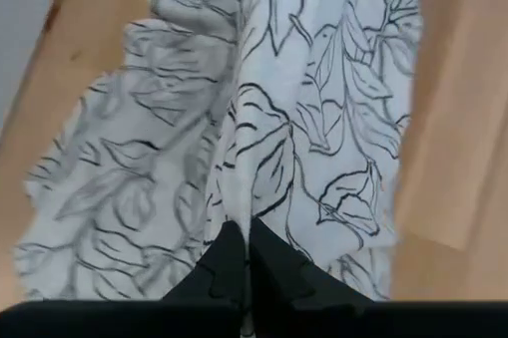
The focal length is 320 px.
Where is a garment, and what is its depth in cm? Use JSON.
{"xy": [194, 130], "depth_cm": 25.2}
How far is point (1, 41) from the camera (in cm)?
22.2
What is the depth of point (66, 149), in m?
0.257
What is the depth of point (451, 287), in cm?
22.8
